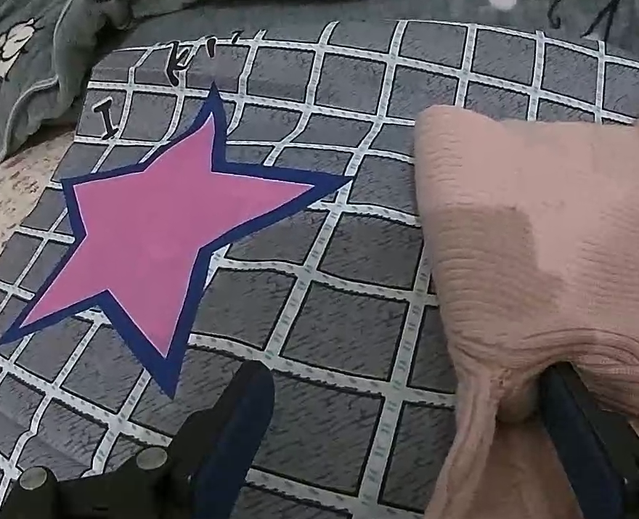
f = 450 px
1. Give me the depth of the grey checked blanket at (x=298, y=329). A rough figure will do. Tell me briefly.
Its depth is about 15 centimeters.
2. Hey, which is nearer the camera, the spot at (x=627, y=342) or the spot at (x=494, y=64)? Tell me briefly.
That would be the spot at (x=627, y=342).
3. From where this photo was taken, how far away is the large pink star at (x=160, y=226)? A rough figure will do. Tell me briefly.
It's roughly 21 centimeters from the lens.
4. closest to cam between the spot at (x=64, y=284) and the spot at (x=192, y=437)? Tell me briefly.
The spot at (x=192, y=437) is nearer.
5. Taking 30 centimeters as the threshold, is the spot at (x=361, y=282) beyond it from the camera? (Y/N)
N
